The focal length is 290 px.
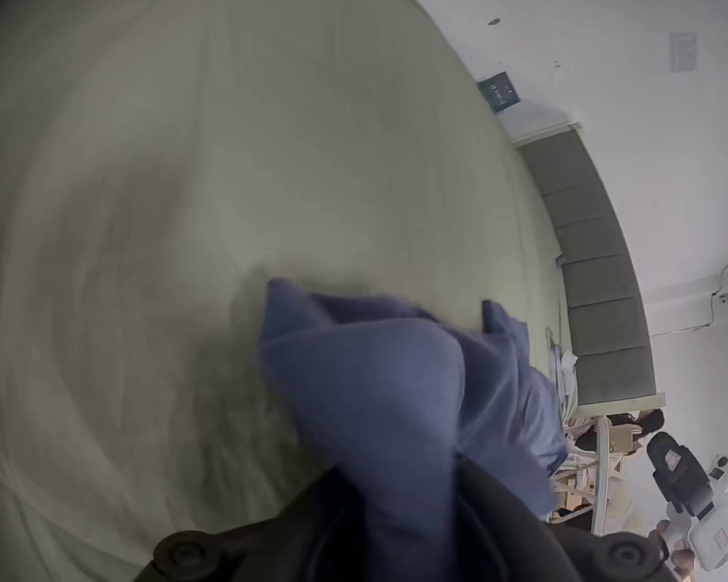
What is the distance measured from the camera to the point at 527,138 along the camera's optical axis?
107.2 cm

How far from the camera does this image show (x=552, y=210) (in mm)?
906

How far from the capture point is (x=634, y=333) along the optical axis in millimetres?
617

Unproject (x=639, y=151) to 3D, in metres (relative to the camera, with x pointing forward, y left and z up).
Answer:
(0.944, -1.443, 0.830)

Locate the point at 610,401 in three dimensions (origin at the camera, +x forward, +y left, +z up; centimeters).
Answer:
(61.1, -75.2, -33.4)

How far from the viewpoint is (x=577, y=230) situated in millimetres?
825

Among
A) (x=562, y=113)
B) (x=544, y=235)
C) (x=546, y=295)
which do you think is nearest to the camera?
(x=546, y=295)

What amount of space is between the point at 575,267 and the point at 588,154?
53.3 cm

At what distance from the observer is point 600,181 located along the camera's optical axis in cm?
79.9

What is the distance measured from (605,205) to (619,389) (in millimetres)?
664

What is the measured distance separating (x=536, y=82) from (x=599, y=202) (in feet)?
1.839

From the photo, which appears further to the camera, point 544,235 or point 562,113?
point 562,113

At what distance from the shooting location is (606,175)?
1198 mm

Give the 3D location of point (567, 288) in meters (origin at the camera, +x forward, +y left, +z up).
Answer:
(0.805, -0.680, 0.020)

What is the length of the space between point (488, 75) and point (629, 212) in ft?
3.876

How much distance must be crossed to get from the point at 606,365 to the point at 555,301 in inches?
11.29

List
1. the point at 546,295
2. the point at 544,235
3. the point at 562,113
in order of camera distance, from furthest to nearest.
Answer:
the point at 562,113
the point at 544,235
the point at 546,295

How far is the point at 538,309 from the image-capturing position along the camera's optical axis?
50.7 cm

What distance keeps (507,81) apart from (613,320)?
99.2cm

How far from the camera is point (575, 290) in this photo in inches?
30.90

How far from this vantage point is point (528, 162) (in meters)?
1.018
